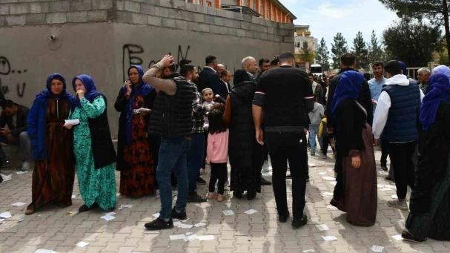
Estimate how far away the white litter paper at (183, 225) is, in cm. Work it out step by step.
Edges: (173, 223), (192, 225)
True span ≈ 21.2 cm
Span in the image = √((192 − 173)² + (225 − 223)²) = 19 px
Focal length ≈ 420 px
Distance = focal length × true span ÷ span in the image = 420 × 21.2 ÷ 19 = 468.6 cm
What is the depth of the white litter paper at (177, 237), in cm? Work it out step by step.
Edges: (169, 237), (185, 236)
True span ≈ 16.1 cm
Span in the image = √((185 − 169)² + (237 − 236)²) = 16 px
Distance = focal length × true span ÷ span in the image = 420 × 16.1 ÷ 16 = 422.6 cm
